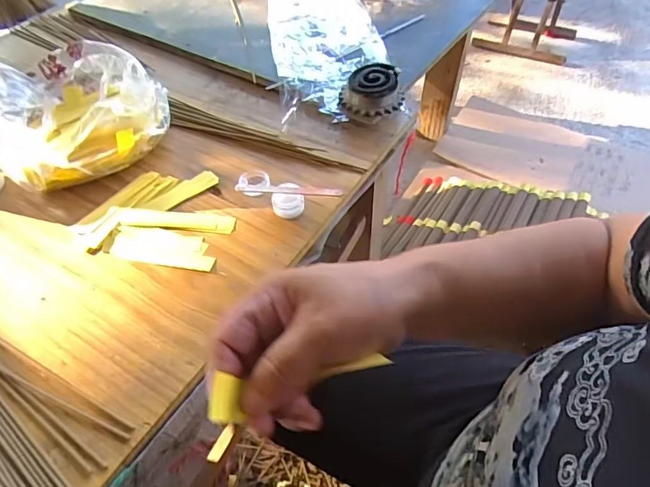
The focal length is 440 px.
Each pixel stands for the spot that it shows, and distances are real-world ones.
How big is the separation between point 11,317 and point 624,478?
0.500 metres

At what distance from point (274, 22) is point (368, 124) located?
27.5 centimetres

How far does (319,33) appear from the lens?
2.351 ft

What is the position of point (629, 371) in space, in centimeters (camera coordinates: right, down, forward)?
(13.3, 5.6, 19.7)

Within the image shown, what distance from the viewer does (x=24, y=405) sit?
376mm

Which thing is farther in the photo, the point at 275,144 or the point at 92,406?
the point at 275,144

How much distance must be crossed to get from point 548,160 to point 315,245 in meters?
0.892

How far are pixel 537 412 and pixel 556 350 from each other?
0.160 feet

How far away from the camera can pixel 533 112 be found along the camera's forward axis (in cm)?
128.8

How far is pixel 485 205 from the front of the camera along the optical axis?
0.941 meters

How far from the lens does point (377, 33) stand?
2.320 feet

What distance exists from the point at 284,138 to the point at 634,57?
4.753 feet

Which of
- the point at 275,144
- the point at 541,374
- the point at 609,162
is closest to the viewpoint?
the point at 541,374

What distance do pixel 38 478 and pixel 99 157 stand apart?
1.129 feet

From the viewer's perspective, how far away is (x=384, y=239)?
0.998 m

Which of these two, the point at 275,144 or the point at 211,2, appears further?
the point at 211,2

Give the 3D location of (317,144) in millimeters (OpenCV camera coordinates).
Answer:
(-10, -133, 589)

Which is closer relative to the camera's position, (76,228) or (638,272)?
(638,272)

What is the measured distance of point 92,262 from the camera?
1.558 feet

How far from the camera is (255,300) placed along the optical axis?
0.221 metres

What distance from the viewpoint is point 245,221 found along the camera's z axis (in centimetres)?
50.7

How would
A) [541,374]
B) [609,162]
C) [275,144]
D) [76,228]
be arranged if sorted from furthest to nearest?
[609,162] → [275,144] → [76,228] → [541,374]

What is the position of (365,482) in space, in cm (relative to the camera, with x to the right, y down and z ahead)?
(4.0, 23.9, 44.1)
